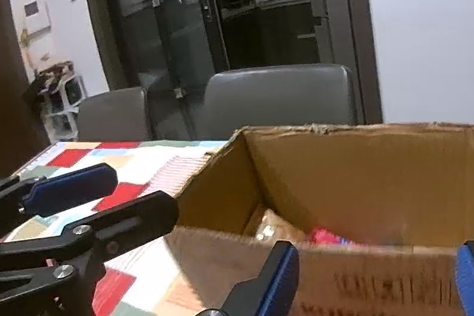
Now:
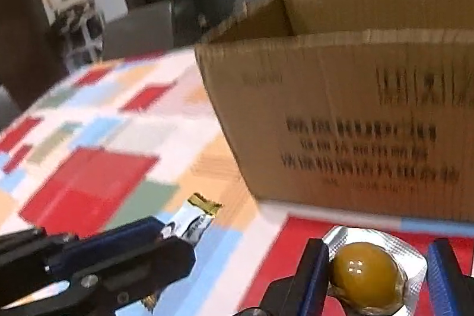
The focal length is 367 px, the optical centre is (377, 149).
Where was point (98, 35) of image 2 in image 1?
[76, 101]
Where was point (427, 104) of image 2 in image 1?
[387, 301]
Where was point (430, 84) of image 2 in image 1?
[389, 287]
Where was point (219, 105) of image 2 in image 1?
[185, 271]
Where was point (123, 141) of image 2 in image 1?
hidden
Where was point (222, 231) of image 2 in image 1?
out of view
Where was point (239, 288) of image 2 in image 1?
out of view
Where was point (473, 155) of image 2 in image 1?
out of view
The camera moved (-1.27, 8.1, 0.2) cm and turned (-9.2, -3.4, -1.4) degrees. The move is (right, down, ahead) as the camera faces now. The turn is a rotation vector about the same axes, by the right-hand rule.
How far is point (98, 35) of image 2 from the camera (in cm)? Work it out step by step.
In image 1: (76, 101)
Lens distortion: too large to triangulate
Estimated depth ≈ 167.1 cm
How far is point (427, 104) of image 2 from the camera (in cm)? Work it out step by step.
In image 1: (387, 301)
Lens distortion: too large to triangulate
Estimated depth ≈ 20.8 cm
